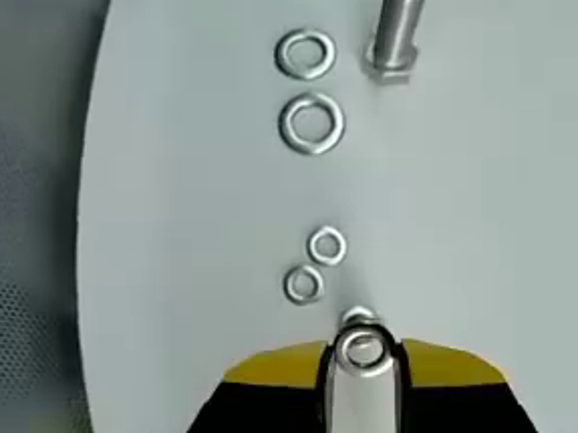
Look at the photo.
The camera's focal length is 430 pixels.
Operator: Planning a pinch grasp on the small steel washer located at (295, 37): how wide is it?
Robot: 3.5 centimeters
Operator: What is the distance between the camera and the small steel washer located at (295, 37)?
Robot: 25.1 centimeters
